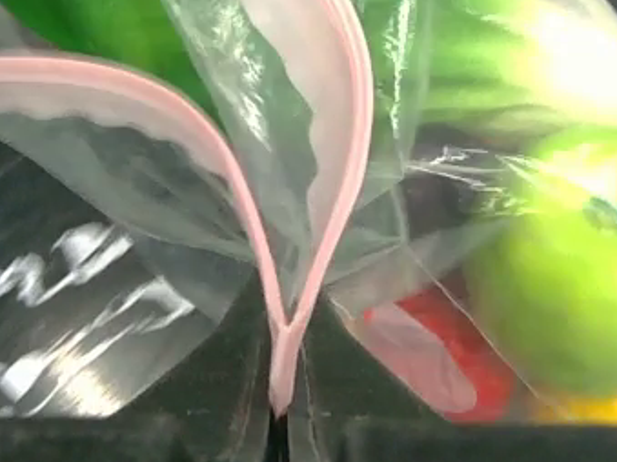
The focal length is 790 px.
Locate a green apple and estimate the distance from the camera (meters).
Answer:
(608,264), 0.207 meters

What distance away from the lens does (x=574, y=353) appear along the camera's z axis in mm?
213

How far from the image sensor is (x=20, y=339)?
0.350 meters

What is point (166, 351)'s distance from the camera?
0.351m

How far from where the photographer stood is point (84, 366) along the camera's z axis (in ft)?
1.144

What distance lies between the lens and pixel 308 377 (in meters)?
0.094

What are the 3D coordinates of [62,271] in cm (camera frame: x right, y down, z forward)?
(-11.1, 1.8, 35.4)

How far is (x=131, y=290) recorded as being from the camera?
0.354m

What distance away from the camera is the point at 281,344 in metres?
0.107

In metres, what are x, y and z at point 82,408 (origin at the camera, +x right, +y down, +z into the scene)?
(-0.099, 0.077, 0.346)

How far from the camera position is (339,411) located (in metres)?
0.084
